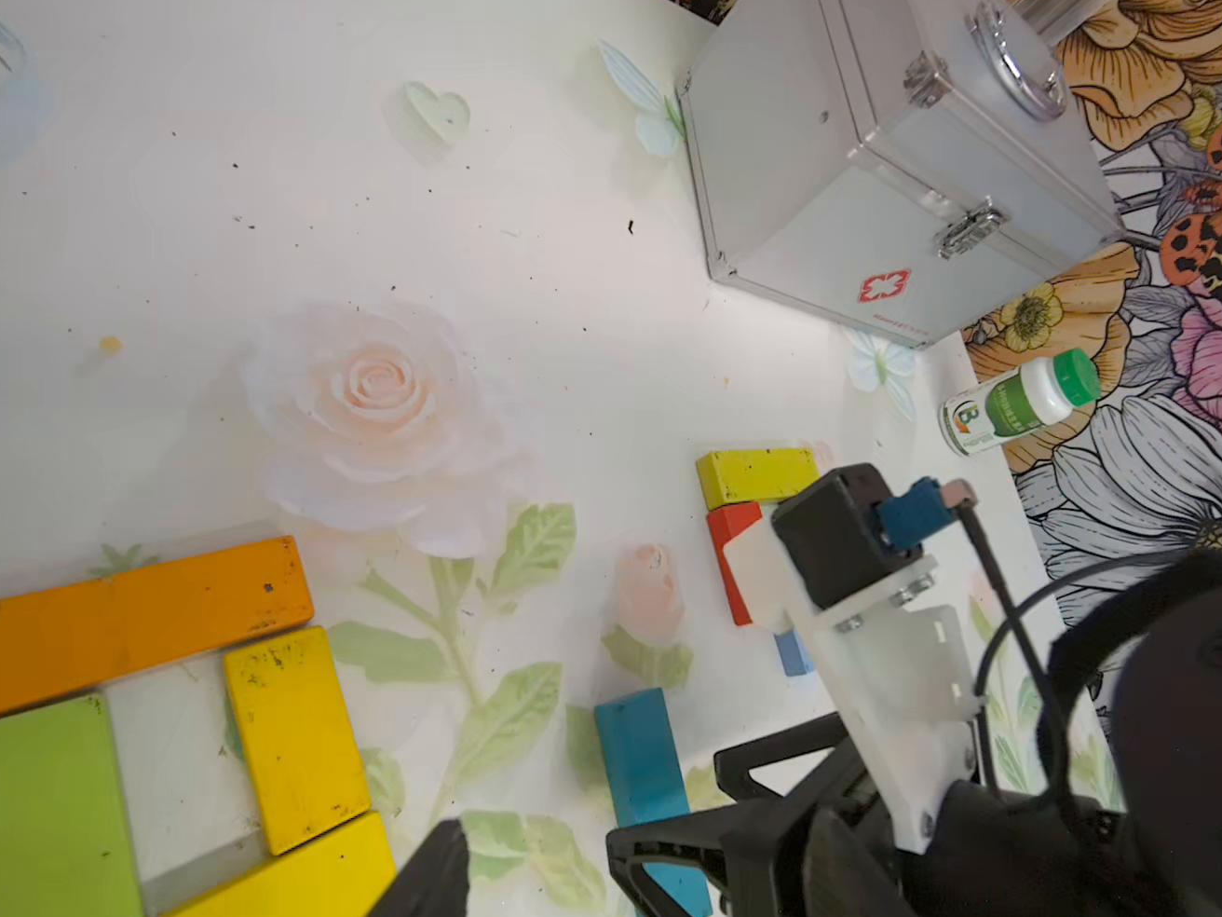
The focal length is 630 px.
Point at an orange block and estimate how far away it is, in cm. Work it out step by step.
Position in the image: (118, 623)
Opposite edges: (110, 577), (132, 673)
Size in the image = sqrt((132 - 110)^2 + (673 - 577)^2) = 98 px
Actual size: about 2.8 cm
Depth = focal length * actual size / size in the image = 630 * 2.8 / 98 = 18.0 cm
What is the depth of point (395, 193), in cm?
30.0
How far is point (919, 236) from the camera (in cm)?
40.5
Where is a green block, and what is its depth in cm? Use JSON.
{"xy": [47, 839], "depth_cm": 16.3}
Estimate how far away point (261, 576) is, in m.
0.209
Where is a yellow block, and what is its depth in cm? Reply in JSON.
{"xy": [296, 734], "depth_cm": 20.1}
